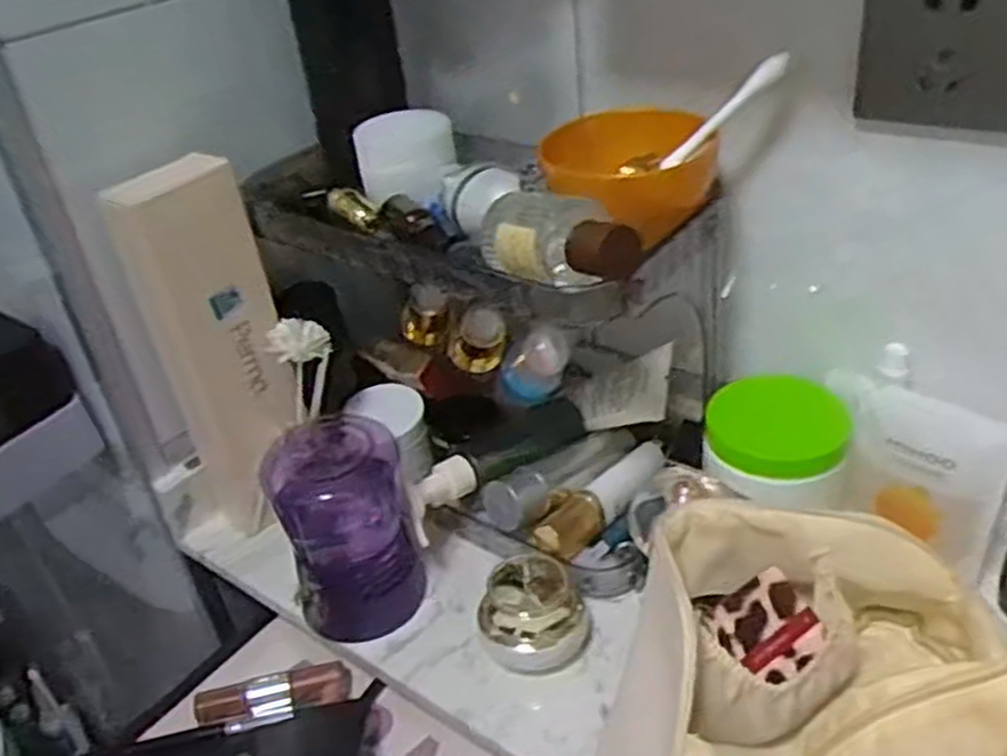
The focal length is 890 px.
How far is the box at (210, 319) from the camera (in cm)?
65.4
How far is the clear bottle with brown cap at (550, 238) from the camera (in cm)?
50.2
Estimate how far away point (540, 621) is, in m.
0.560
